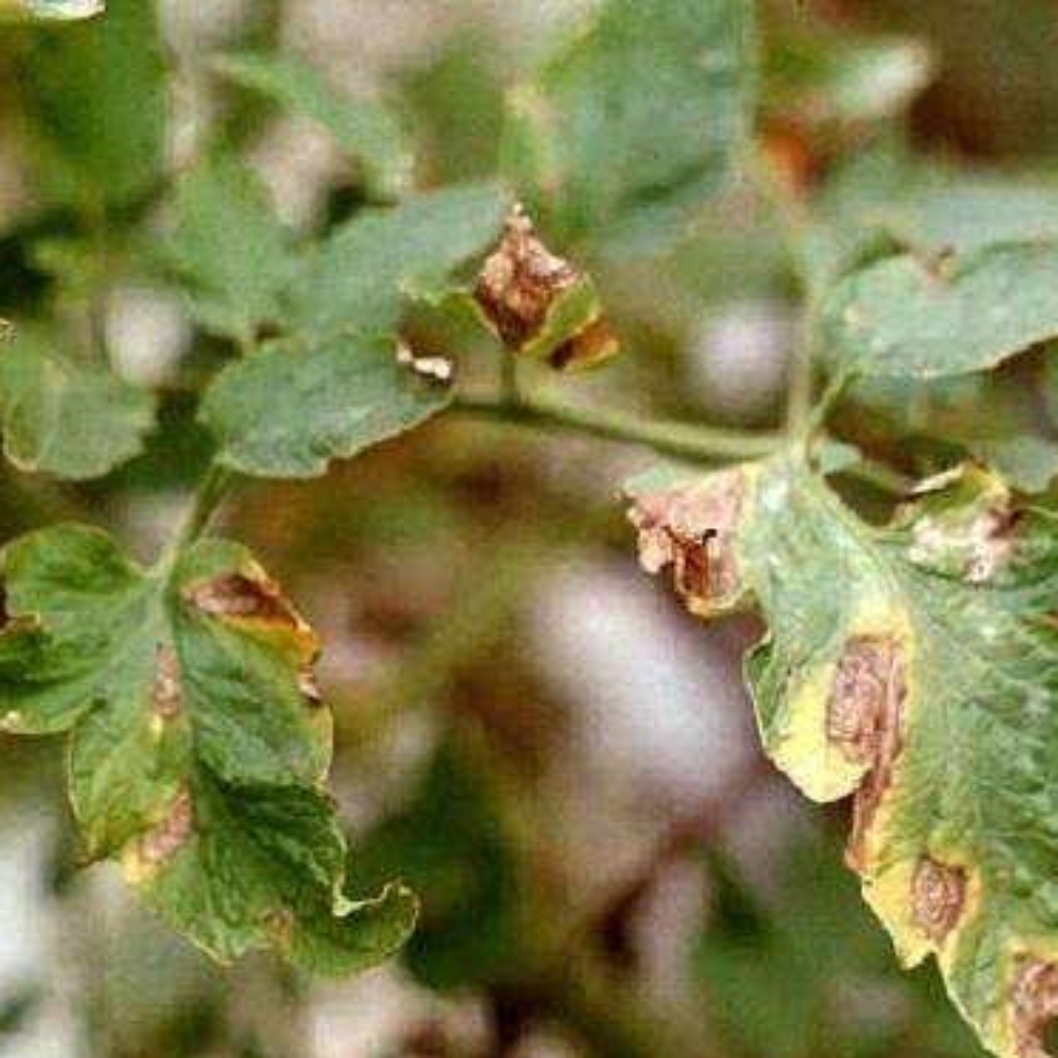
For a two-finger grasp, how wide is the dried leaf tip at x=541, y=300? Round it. 1 cm
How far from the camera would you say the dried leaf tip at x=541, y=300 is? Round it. 42 cm
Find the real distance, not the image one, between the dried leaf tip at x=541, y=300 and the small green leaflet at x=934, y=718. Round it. 6 cm
